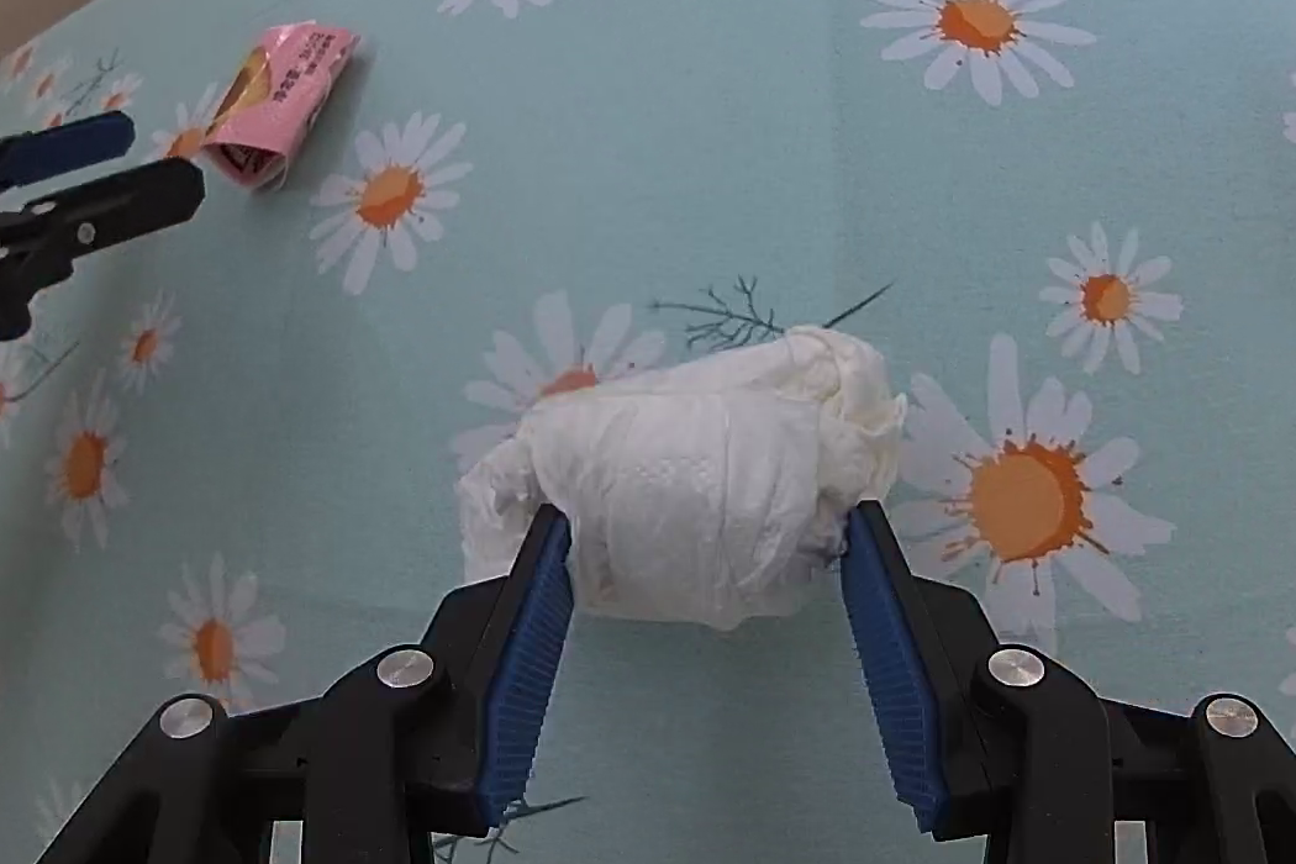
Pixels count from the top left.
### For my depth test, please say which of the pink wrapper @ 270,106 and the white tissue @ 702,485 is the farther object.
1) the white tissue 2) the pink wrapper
2

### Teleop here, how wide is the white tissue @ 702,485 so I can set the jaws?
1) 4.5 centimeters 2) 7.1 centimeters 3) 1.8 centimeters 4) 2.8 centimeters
1

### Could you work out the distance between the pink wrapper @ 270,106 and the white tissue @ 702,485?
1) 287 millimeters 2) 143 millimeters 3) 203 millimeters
3

